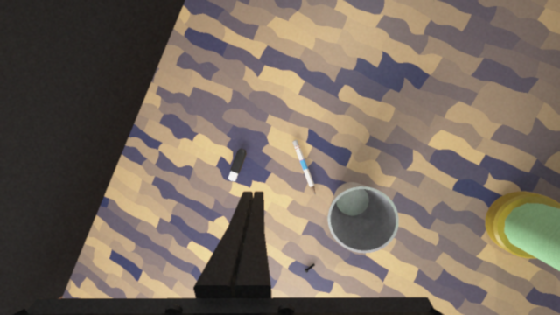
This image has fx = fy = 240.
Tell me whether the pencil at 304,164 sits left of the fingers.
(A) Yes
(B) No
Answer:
(B)
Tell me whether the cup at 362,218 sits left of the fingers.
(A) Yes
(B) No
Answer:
(B)
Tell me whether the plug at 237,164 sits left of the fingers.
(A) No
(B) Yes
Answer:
(B)
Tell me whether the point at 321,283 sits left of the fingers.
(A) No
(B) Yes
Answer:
(A)
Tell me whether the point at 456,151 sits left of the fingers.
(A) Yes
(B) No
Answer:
(B)
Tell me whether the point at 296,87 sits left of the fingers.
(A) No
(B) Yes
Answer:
(A)
